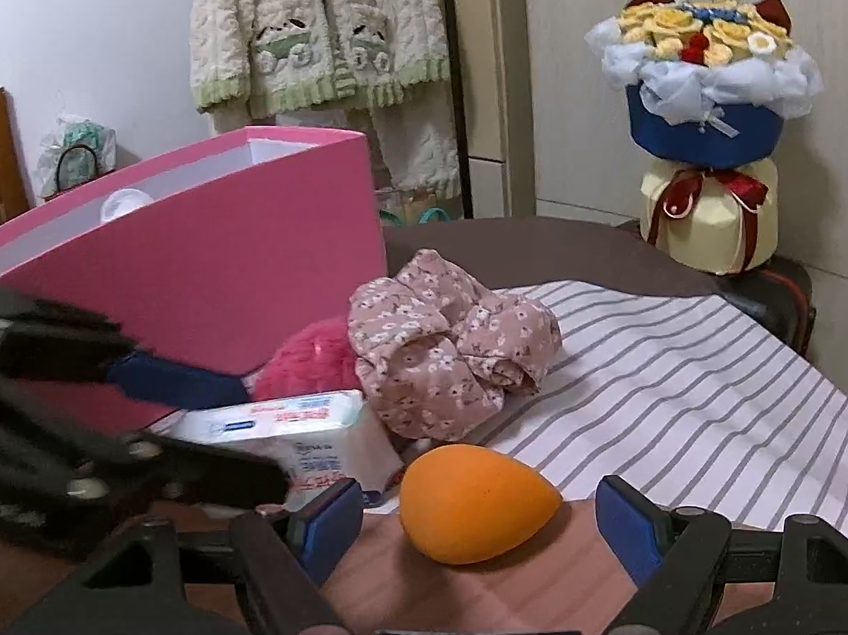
Input: If the orange egg-shaped sponge seen at 472,505 stays put and the white tissue pack seen at 327,438 is nudged so they separate, which way is the white tissue pack seen at 327,438 nudged, left or right, as the camera sees it?
Output: left
Input: A curtain is raised over the photo from its bottom edge. Which of the white tissue pack seen at 327,438 or the knitted cardigan seen at 315,3 gets covered first?
Output: the white tissue pack
Input: If you pan a magnifier upward starting at the photo's bottom edge, which of the knitted cardigan seen at 315,3 or the pink fluffy ball seen at 315,359 does it pass over first?
Output: the pink fluffy ball
Input: Would the knitted cardigan seen at 315,3 need a longer hook than the orange egg-shaped sponge seen at 472,505 to pull it in to the camera?
Output: yes
Input: With +z pointing forward from the camera, does the knitted cardigan seen at 315,3 have the lesser z coordinate compared with the orange egg-shaped sponge seen at 472,505?
Output: no
Input: If a push sent the orange egg-shaped sponge seen at 472,505 sliding toward the pink fluffy ball seen at 315,359, which direction would it head from the camera's viewpoint, right or left?
Output: left
